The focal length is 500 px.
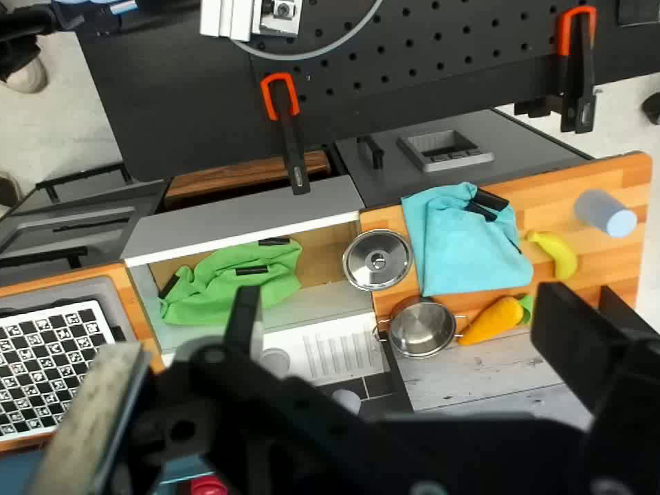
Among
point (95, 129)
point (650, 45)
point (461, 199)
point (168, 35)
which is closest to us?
point (168, 35)

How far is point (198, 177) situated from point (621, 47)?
74.2 cm

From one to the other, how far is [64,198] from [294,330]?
2.056ft

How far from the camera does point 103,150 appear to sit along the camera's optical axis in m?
1.179

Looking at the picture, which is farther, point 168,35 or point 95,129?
point 95,129

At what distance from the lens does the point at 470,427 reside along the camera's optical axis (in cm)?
8.9

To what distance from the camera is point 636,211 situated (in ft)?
2.393

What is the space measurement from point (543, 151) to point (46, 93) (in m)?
1.038

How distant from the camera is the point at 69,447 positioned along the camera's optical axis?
0.081 metres

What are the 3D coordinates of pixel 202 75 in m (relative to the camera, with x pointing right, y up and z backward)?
(-0.120, 0.161, -0.471)

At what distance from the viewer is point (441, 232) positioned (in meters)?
0.670

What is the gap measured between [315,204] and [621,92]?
904 millimetres

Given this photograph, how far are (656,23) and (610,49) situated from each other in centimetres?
4.2

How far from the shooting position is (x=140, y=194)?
100.0 centimetres

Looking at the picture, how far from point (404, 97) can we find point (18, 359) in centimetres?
63.9

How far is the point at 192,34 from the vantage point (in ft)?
1.490

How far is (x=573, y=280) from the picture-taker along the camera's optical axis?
770 mm

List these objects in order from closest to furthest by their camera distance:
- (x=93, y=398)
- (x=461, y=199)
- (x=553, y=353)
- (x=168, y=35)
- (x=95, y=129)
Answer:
(x=93, y=398) → (x=553, y=353) → (x=168, y=35) → (x=461, y=199) → (x=95, y=129)

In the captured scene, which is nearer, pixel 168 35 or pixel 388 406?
pixel 168 35

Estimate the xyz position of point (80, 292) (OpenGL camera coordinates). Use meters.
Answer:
(-0.356, -0.064, -0.709)

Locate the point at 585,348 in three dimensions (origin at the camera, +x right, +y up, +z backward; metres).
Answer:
(0.063, -0.025, -0.127)

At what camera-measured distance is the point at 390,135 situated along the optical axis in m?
1.028

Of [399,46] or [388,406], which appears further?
[388,406]
